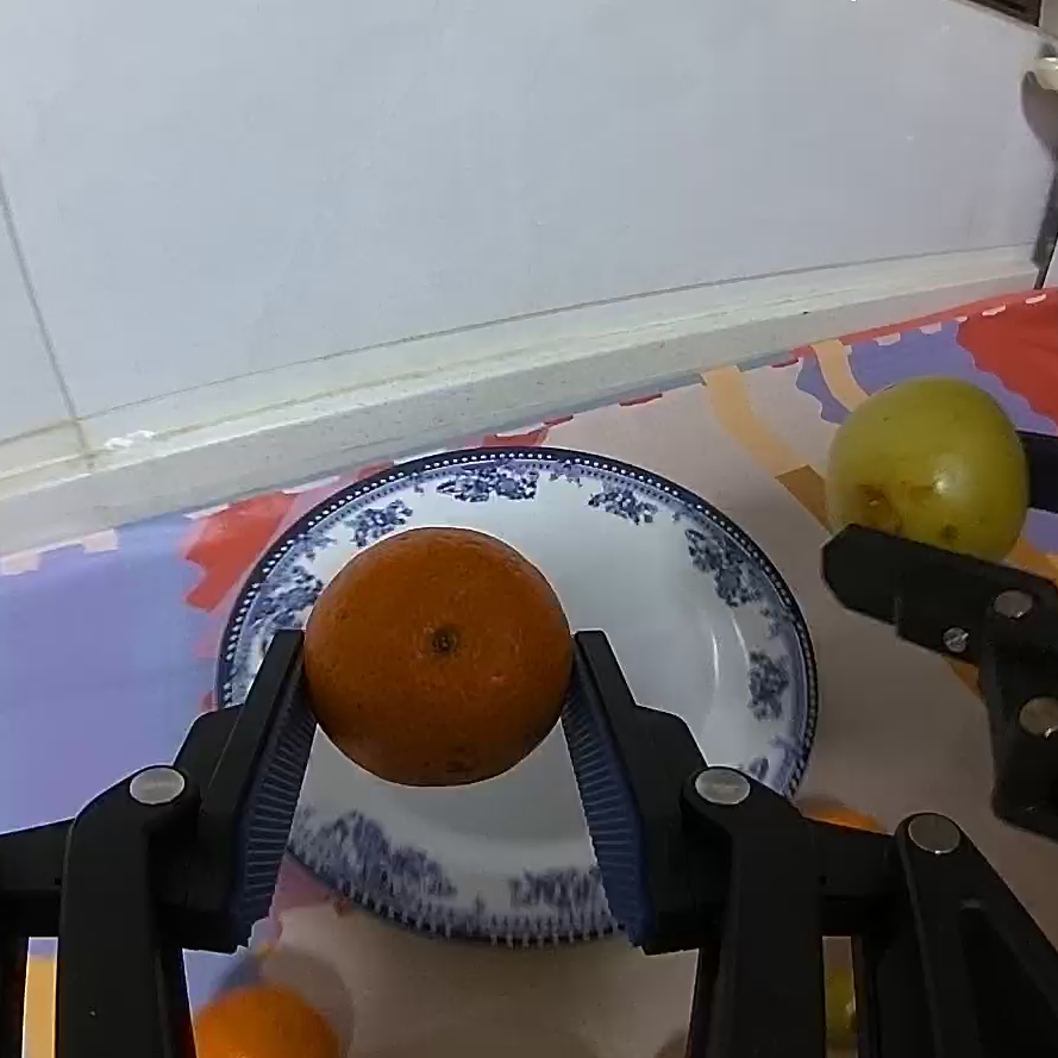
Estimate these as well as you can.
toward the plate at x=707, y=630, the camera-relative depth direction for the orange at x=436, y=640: farther
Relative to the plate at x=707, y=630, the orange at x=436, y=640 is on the left in the image.
